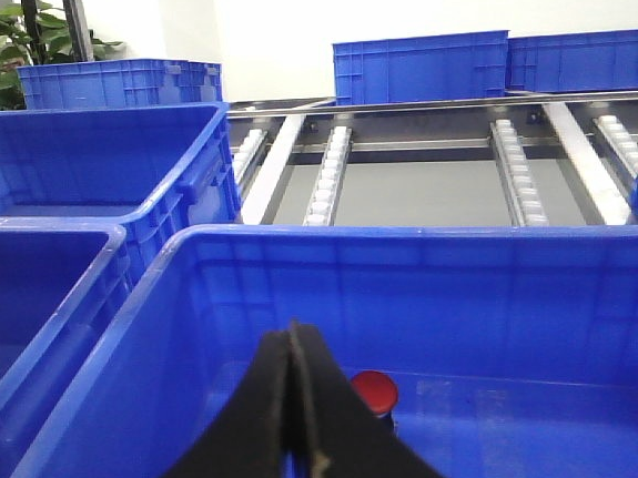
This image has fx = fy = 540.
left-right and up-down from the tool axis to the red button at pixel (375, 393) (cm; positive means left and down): (-6.9, +19.4)
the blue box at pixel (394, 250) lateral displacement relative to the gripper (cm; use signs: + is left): -9.1
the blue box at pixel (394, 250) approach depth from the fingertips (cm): 30.3
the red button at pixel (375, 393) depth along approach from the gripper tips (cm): 23.9
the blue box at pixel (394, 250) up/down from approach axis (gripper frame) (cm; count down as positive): +10.5
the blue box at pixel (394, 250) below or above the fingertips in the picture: above
